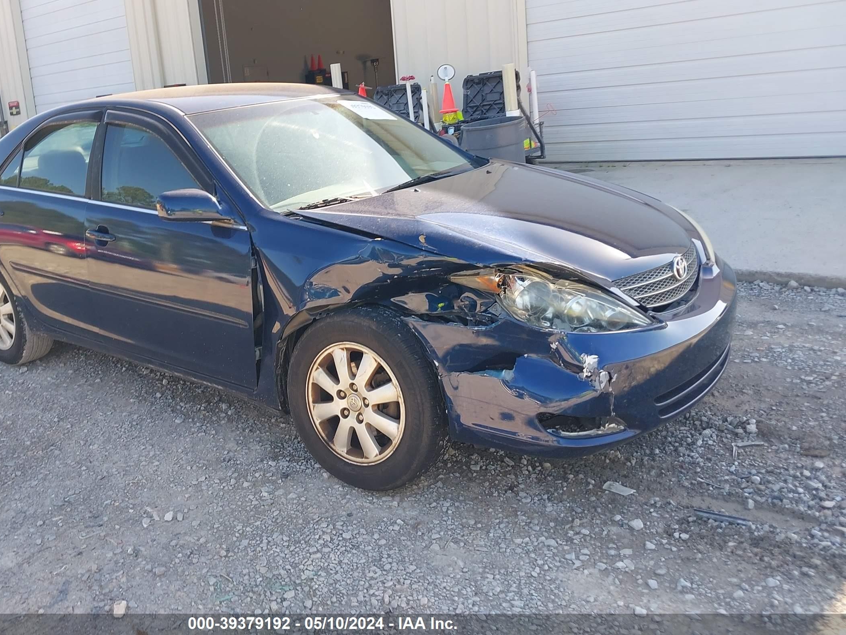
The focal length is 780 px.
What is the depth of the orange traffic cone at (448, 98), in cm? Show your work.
Opposite edges: (445, 82), (453, 112)
True span: about 33.1 cm
Span in the image = sqrt((453 - 445)^2 + (112 - 82)^2) = 31 px
Depth = focal length * true span / span in the image = 780 * 33.1 / 31 = 832.8 cm
